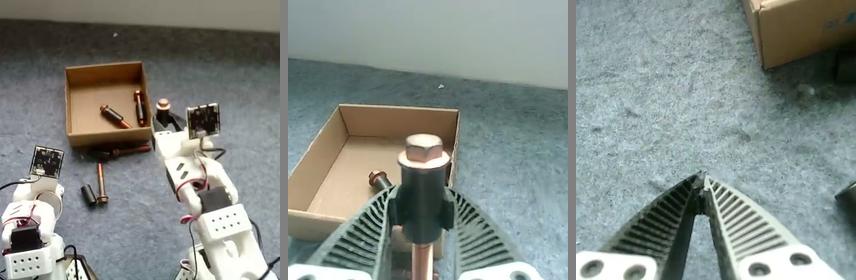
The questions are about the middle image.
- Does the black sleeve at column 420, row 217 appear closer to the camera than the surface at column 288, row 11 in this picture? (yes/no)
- yes
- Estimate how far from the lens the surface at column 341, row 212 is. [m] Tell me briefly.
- 0.278 m.
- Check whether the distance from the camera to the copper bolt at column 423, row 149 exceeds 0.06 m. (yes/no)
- yes
